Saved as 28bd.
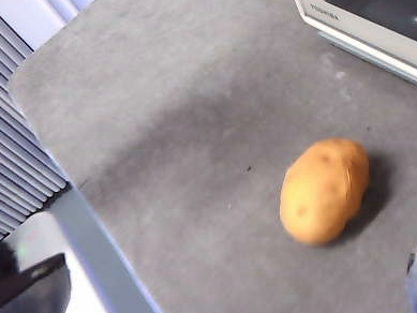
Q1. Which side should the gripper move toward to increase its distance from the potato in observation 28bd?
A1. left

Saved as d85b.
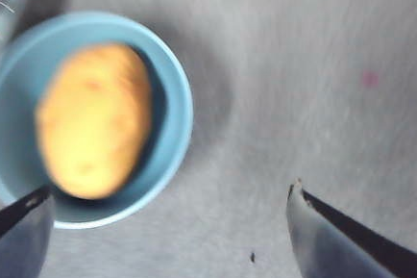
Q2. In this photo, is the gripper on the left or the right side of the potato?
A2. right

